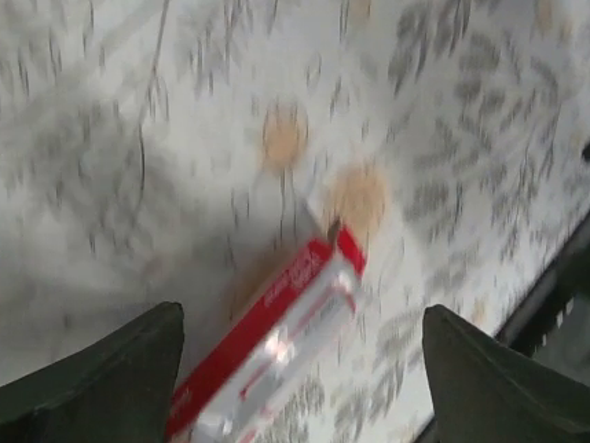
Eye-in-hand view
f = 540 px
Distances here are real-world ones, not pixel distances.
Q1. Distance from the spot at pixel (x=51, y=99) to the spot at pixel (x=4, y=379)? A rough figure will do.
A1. 0.07 m

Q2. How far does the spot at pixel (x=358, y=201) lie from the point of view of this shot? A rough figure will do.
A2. 0.18 m

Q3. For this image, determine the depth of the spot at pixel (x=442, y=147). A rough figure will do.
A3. 0.20 m

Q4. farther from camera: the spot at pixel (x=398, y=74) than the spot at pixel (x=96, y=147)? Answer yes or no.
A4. yes

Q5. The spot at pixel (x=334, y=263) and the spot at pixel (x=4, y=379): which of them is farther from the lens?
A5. the spot at pixel (x=334, y=263)

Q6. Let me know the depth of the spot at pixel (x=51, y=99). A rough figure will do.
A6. 0.12 m

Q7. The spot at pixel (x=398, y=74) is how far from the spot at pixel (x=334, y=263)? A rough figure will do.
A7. 0.07 m

